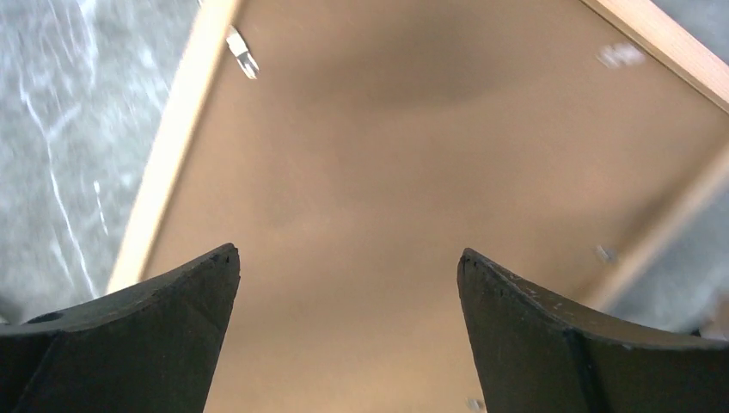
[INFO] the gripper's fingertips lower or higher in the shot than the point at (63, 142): Lower.
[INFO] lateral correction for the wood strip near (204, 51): Left.
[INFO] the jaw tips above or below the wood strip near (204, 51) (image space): Below.
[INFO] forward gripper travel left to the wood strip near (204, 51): 11.0 cm.
